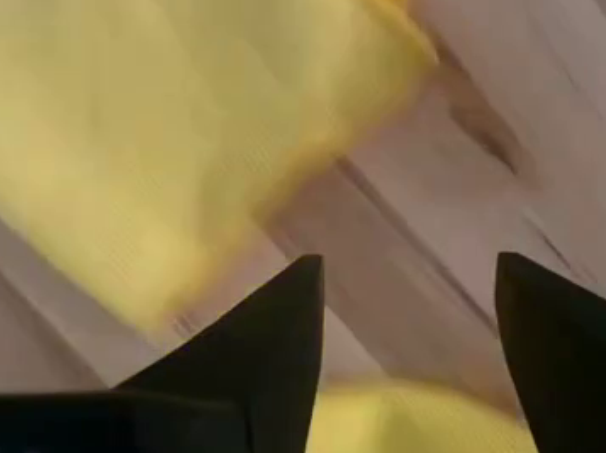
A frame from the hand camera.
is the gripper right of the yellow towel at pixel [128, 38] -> Yep
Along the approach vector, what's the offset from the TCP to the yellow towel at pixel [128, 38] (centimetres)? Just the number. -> 8.9
